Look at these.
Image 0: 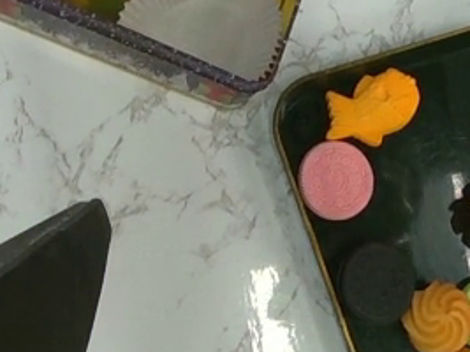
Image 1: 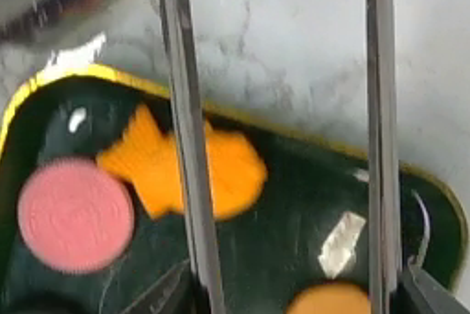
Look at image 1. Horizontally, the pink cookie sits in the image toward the left.
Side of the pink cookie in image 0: right.
